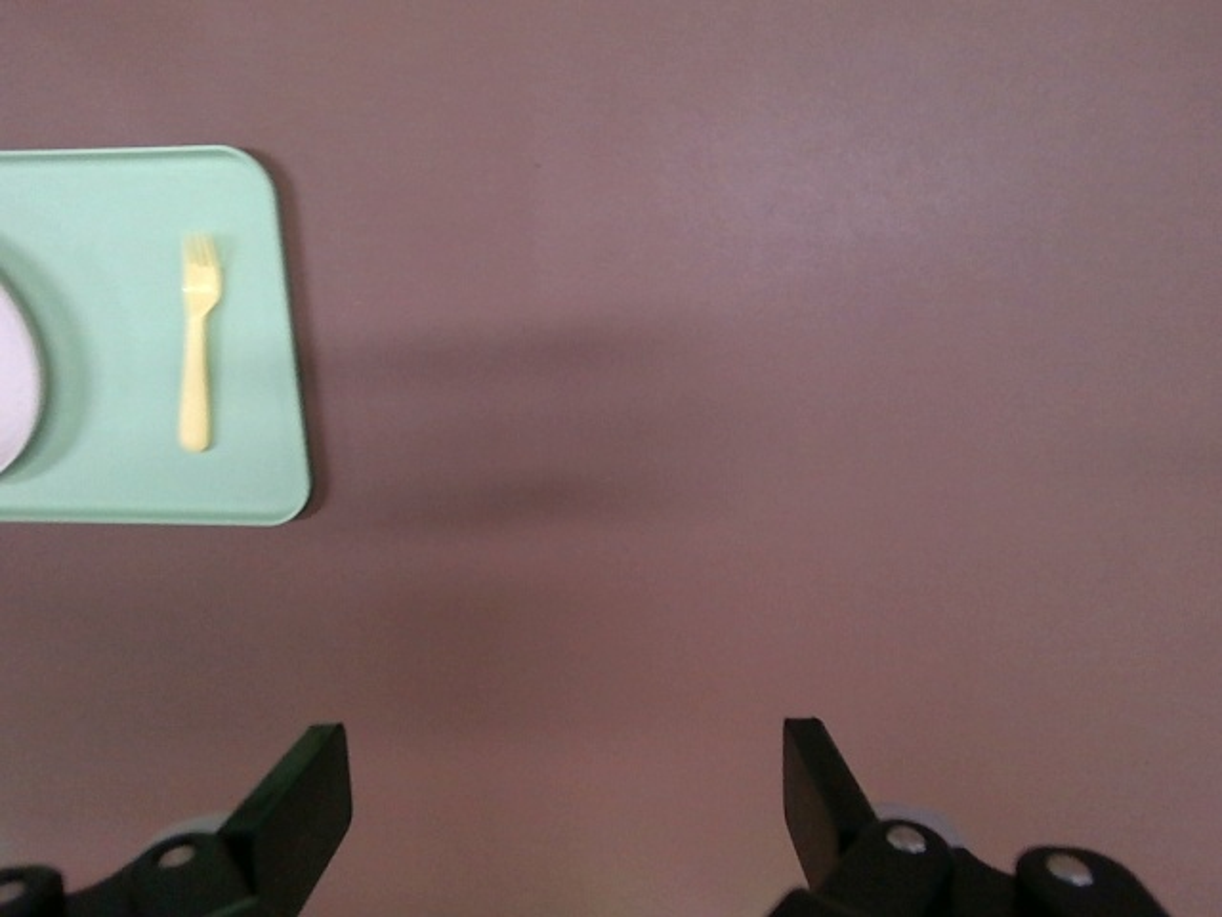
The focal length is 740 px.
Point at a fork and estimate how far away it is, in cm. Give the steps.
Pixel: (193, 342)
Opposite edges: (198, 451), (203, 234)
Apparent size = sqrt((203 - 198)^2 + (451 - 234)^2) = 217 px
Actual size ≈ 15.7 cm
Distance = focal length * actual size / apparent size = 740 * 15.7 / 217 = 53.5 cm
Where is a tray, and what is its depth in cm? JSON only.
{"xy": [115, 478], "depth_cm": 56.2}
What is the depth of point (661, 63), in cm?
45.3
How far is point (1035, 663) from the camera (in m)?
0.533
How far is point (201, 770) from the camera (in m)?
0.632
